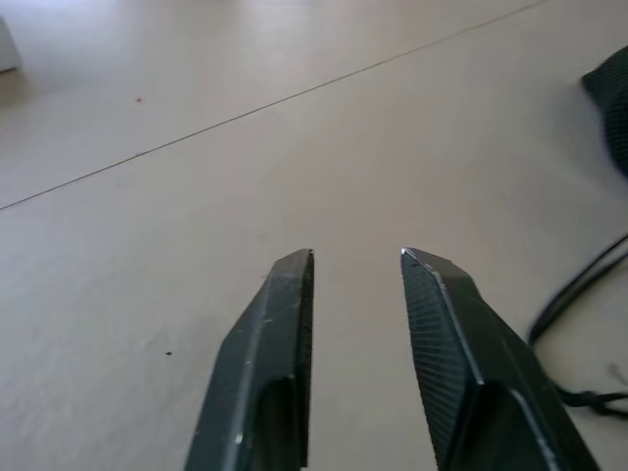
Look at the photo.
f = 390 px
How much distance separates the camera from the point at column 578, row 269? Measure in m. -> About 0.165 m.
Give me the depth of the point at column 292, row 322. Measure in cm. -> I'd estimate 6.8 cm.
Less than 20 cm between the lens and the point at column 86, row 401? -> Yes.
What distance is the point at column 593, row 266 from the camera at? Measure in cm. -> Depth: 16.7 cm.
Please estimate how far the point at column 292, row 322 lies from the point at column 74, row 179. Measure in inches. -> Somewhere around 6.0 in.
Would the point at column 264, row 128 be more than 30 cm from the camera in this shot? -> No.
